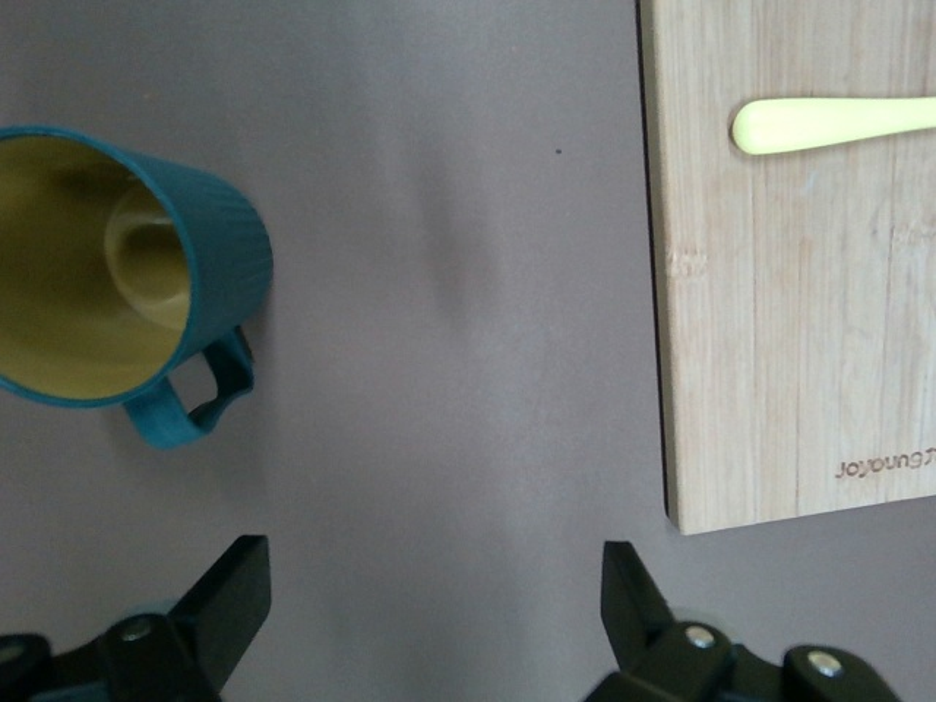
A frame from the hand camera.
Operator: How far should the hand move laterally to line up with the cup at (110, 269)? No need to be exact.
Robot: left by 0.15 metres
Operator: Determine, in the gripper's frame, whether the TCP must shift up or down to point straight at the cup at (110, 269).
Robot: up
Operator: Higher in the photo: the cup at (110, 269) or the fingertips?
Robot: the cup at (110, 269)
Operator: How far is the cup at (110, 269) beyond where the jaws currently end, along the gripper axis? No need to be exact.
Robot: 0.09 metres
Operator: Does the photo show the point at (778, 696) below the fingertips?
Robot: yes
